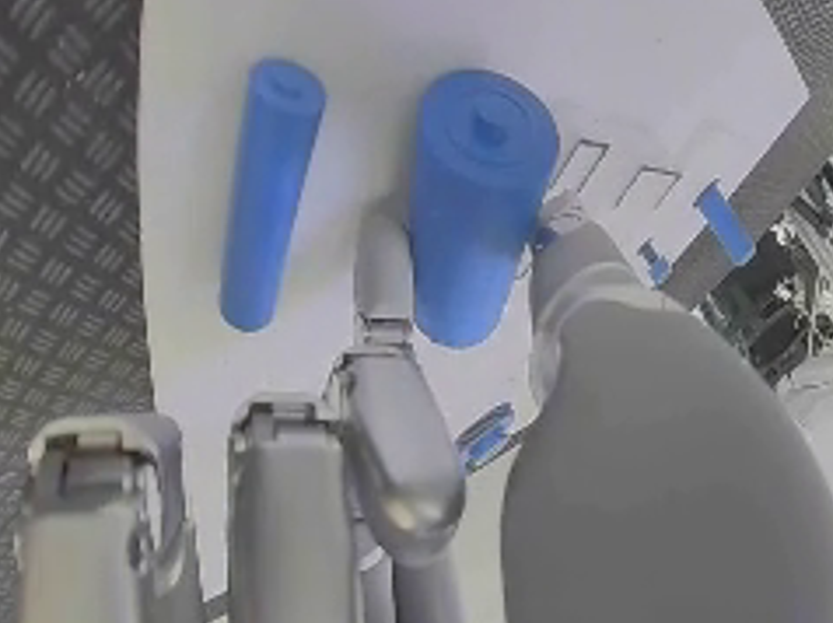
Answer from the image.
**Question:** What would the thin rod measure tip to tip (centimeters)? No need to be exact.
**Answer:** Along its longest axis, the thin rod measures 5 centimeters.

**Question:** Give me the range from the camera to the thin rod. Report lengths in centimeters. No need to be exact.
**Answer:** Relative to the camera, the thin rod sits at a depth of 8 centimeters.

